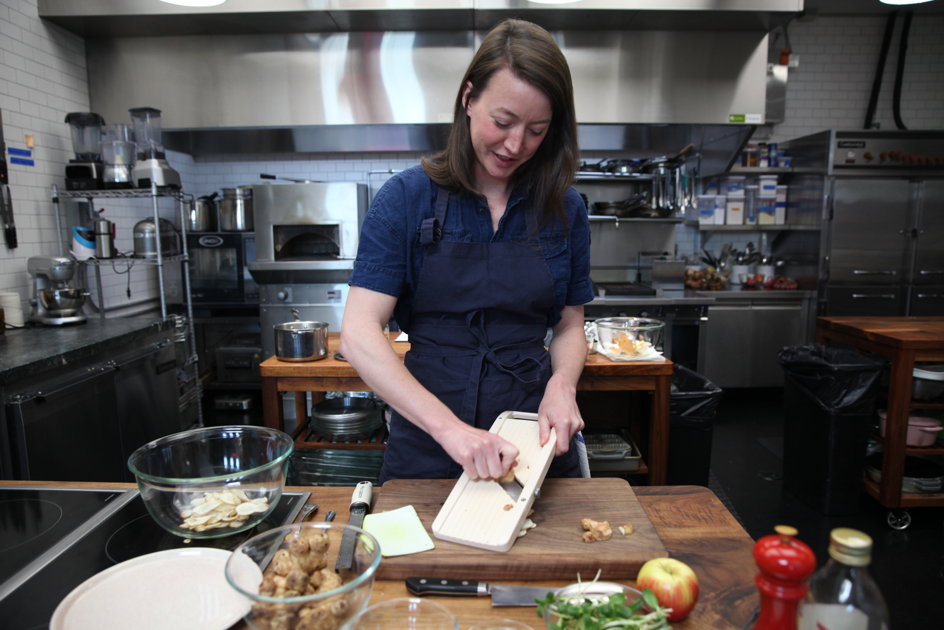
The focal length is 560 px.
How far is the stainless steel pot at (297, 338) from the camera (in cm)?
254.3
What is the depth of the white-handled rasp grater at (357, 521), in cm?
103.2
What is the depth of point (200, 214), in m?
4.852
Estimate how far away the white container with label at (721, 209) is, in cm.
537.5
